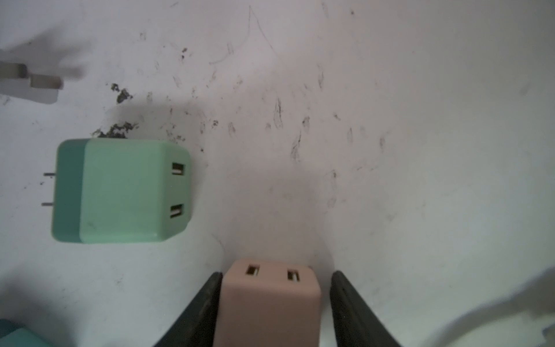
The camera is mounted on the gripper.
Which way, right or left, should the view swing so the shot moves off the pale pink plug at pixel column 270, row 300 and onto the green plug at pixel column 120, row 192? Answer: left
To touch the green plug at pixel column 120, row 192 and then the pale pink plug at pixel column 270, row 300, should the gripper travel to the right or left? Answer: right
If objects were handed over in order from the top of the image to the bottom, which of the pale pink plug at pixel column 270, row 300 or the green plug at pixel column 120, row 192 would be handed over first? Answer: the green plug
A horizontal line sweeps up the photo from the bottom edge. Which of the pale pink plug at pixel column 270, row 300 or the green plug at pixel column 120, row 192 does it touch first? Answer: the pale pink plug
